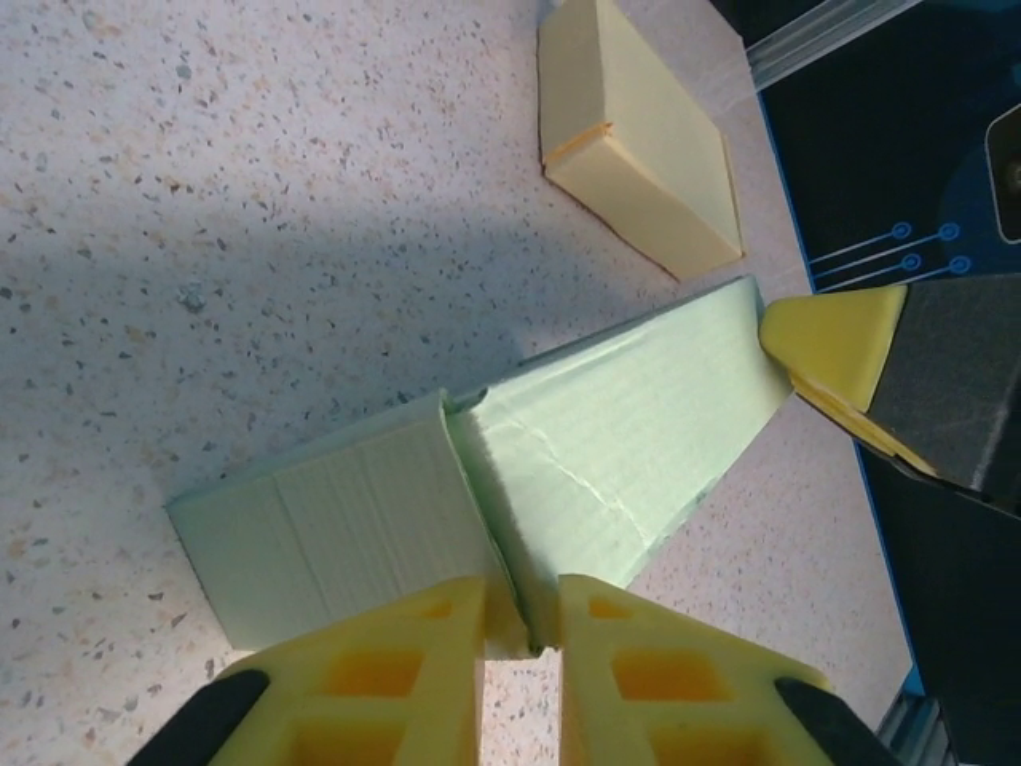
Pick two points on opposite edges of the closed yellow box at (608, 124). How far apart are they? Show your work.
Physical size ≈ 17.2 cm
Edge pixels: (538, 40), (725, 264)
Apparent size = √((725 - 538)² + (264 - 40)²) = 292 px
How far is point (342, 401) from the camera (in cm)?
19.4
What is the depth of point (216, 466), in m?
0.161
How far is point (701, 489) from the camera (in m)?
0.131
